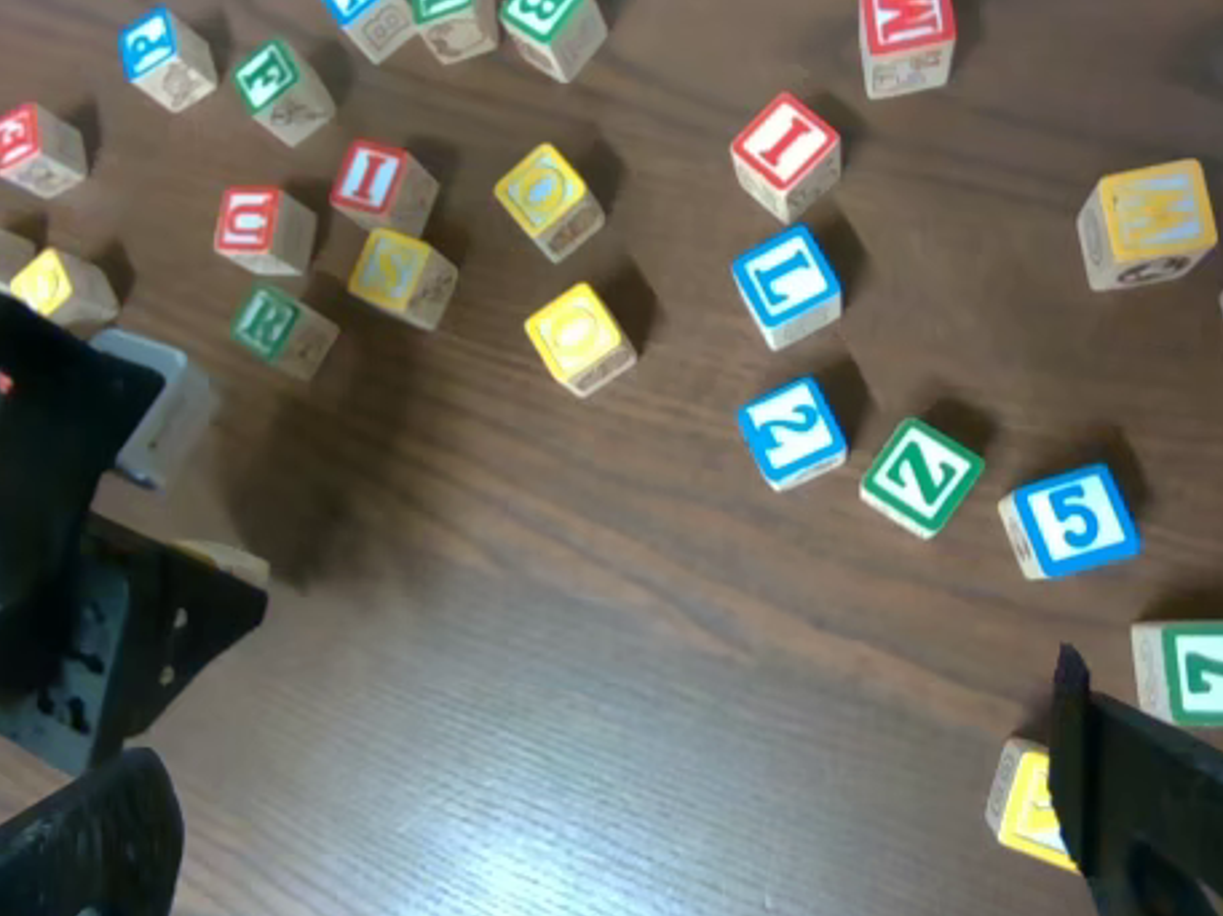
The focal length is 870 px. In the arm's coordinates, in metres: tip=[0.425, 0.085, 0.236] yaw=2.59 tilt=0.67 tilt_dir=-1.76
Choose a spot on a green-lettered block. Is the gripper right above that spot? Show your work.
Green-lettered block: at (1210, 676)
Spot straight below the gripper: (763, 688)
Gap right in the image ≈ 0.135 m
Gap up in the image ≈ 0.007 m
Image right, in the arm's axes = (cos(yaw), sin(yaw)) = (cos(2.59), sin(2.59)) = (-0.852, 0.524)
Image up, in the arm's axes = (-sin(yaw), cos(yaw)) = (-0.524, -0.852)
Move = gap right · image right + gap up · image up = 0.135 · (-0.852, 0.524) + 0.007 · (-0.524, -0.852) = (-0.119, 0.065) m
Target = tip + move = (0.425, 0.085) + (-0.119, 0.065) = (0.306, 0.150) m
Distance to move = √((-0.119)² + 0.065²) = 0.136 m
Lined up (within 0.02 m)? 0.136 ≥ 0.02, so no
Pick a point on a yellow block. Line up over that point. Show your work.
Yellow block: at (536, 188)
Spot straight below the gripper: (763, 688)
Gap right in the image ≈ -0.080 m
Gap up in the image ≈ 0.194 m
Image right, in the arm's axes = (cos(yaw), sin(yaw)) = (cos(2.59), sin(2.59)) = (-0.852, 0.524)
Image up, in the arm's axes = (-sin(yaw), cos(yaw)) = (-0.524, -0.852)
Move = gap right · image right + gap up · image up = -0.080 · (-0.852, 0.524) + 0.194 · (-0.524, -0.852) = (-0.033, -0.207) m
Target = tip + move = (0.425, 0.085) + (-0.033, -0.207) = (0.392, -0.122) m
Distance to move = √((-0.033)² + (-0.207)²) = 0.210 m
Already lined up (within 0.02 m)? 0.210 ≥ 0.02, so no
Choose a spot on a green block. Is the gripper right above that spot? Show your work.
Green block: at (924, 475)
Spot straight below the gripper: (763, 688)
Gap right in the image ≈ 0.058 m
Gap up in the image ≈ 0.072 m
Image right, in the arm's axes = (cos(yaw), sin(yaw)) = (cos(2.59), sin(2.59)) = (-0.852, 0.524)
Image up, in the arm's axes = (-sin(yaw), cos(yaw)) = (-0.524, -0.852)
Move = gap right · image right + gap up · image up = 0.058 · (-0.852, 0.524) + 0.072 · (-0.524, -0.852) = (-0.087, -0.031) m
Target = tip + move = (0.425, 0.085) + (-0.087, -0.031) = (0.338, 0.054) m
Distance to move = √((-0.087)² + (-0.031)²) = 0.092 m
Lined up (within 0.02 m)? 0.092 ≥ 0.02, so no
